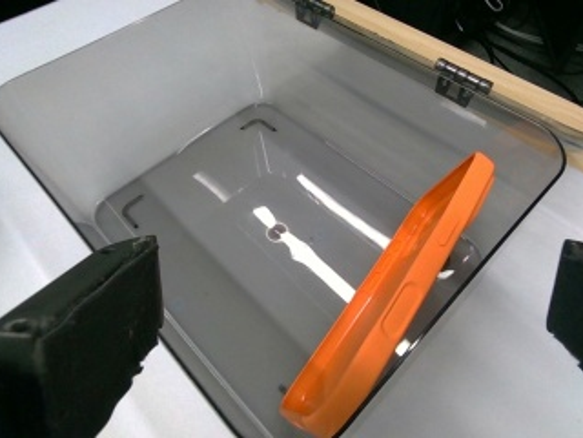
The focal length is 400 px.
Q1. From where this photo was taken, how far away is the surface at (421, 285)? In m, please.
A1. 0.156 m

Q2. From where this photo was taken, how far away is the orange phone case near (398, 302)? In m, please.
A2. 0.151 m

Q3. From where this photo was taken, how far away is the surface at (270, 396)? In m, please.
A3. 0.206 m

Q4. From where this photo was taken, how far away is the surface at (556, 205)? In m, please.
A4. 0.257 m

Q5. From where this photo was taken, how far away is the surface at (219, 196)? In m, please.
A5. 0.284 m

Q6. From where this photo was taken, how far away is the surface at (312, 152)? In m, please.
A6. 0.299 m

